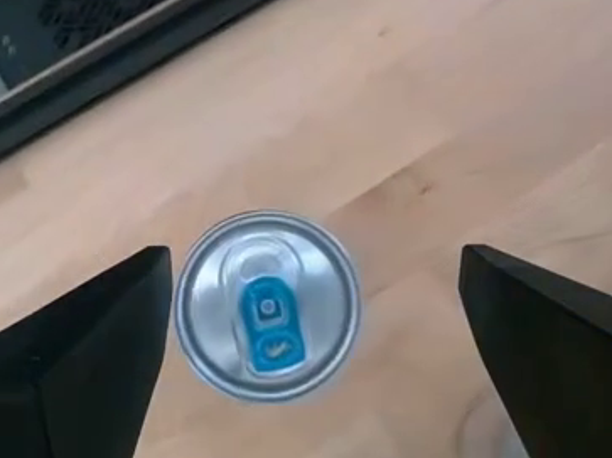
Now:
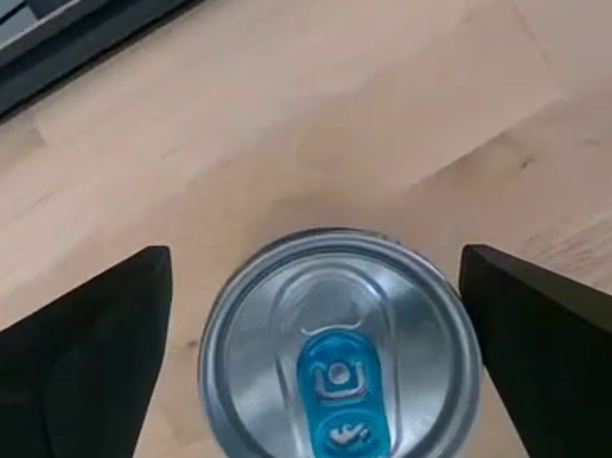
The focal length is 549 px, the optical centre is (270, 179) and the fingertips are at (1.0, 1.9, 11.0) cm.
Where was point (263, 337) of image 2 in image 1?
[215, 286]
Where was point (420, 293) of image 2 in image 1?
[322, 252]
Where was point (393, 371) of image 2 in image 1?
[306, 304]
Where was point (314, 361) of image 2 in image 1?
[250, 299]
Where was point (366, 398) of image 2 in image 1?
[288, 323]
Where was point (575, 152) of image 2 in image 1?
[462, 180]
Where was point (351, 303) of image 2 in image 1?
[275, 260]
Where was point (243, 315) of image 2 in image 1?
[201, 271]
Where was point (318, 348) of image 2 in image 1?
[253, 290]
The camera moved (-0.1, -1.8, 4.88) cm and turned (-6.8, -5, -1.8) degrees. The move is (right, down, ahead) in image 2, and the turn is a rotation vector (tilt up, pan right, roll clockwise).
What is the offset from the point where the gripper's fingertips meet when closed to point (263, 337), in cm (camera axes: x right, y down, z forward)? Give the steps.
Same point in image 1: (215, 286)
Lens distortion: small
With the camera's turn undone = (215, 286) rotated by (6.8, 5, 1.8) degrees = (261, 218)
Disparity in y = 218 − 337 = -119 px
Pixels from centre = 218 − 179 = 39 px
Depth = (focal length × move down − pixels from centre × move ahead) ÷ disparity = (549 × (-1.8) − 39 × 4.88) ÷ (-119) = (-988.2 − 190.32) ÷ (-119) = -1178.52 ÷ (-119) = 9.9 cm
Right of the camera = (x − centre x) × depth ÷ focal length = (263 − 270) × 9.9 ÷ 549 = -0.1 cm
Down from the camera = (y − centre y) × depth ÷ focal length = (337 − 179) × 9.9 ÷ 549 = 2.8 cm
From the fingertips = (right, down, depth) − fingertips = (-0.1, 2.8, 9.9) − (1.0, 1.9, 11.0) = (-1.1, 0.9, -1.1) cm
Would closing now pinch that exact spot? yes
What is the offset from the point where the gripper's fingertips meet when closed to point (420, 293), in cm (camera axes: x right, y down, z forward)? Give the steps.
Same point in image 1: (322, 252)
Lens distortion: small
With the camera's turn undone = (322, 252) rotated by (6.8, 5, 1.8) degrees = (369, 189)
Disparity in y = 189 − 293 = -104 px
Pixels from centre = 189 − 179 = 10 px
Depth = (focal length × move down − pixels from centre × move ahead) ÷ disparity = (549 × (-1.8) − 10 × 4.88) ÷ (-104) = (-988.2 − 48.8) ÷ (-104) = -1037 ÷ (-104) = 10.0 cm
Right of the camera = (x − centre x) × depth ÷ focal length = (420 − 270) × 10.0 ÷ 549 = 2.7 cm
Down from the camera = (y − centre y) × depth ÷ focal length = (293 − 179) × 10.0 ÷ 549 = 2.1 cm
From the fingertips = (right, down, depth) − fingertips = (2.7, 2.1, 10.0) − (1.0, 1.9, 11.0) = (1.7, 0.2, -1.0) cm
Would closing now pinch that exact spot? yes
